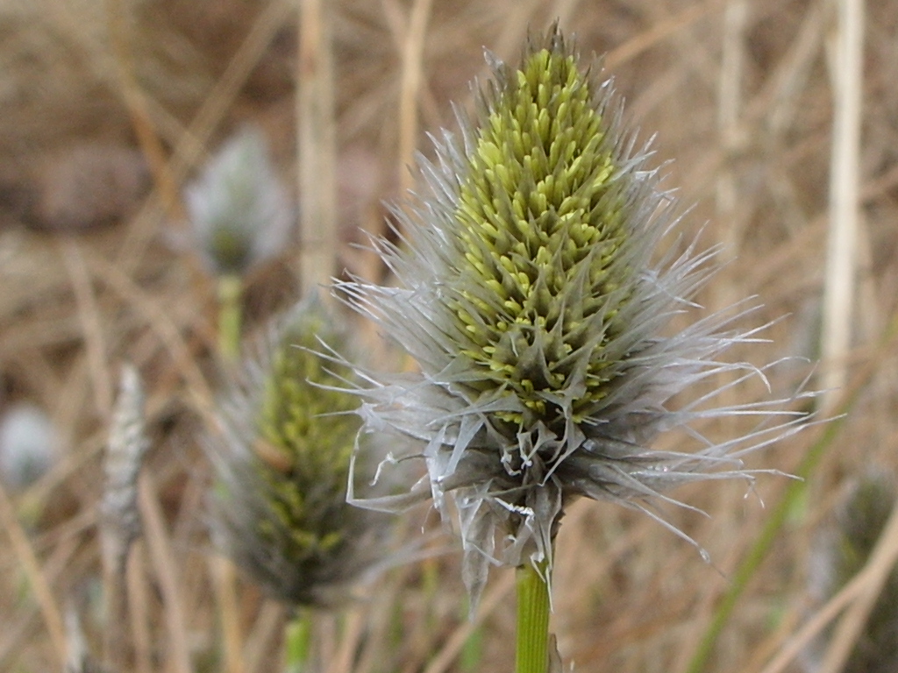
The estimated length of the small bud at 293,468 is 2 cm.
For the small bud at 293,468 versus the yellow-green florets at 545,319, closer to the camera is the yellow-green florets.
